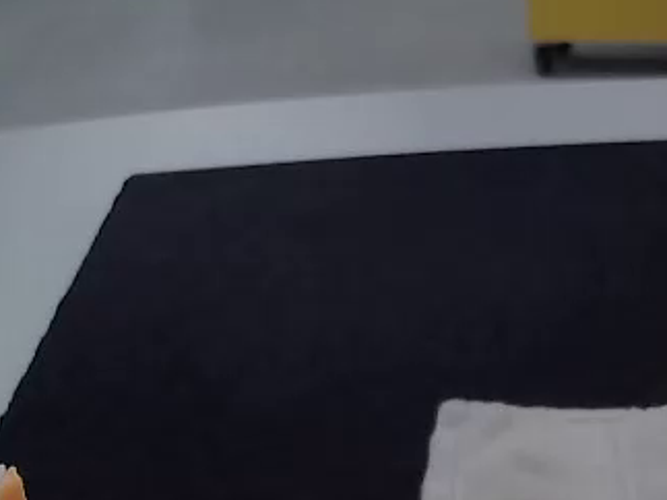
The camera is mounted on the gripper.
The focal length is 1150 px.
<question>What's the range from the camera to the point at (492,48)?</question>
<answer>449.8 centimetres.</answer>
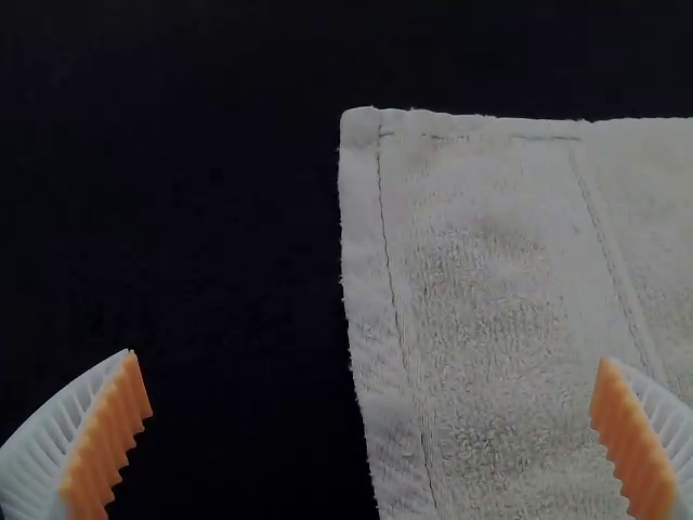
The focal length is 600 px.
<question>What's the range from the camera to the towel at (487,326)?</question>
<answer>16.7 centimetres.</answer>
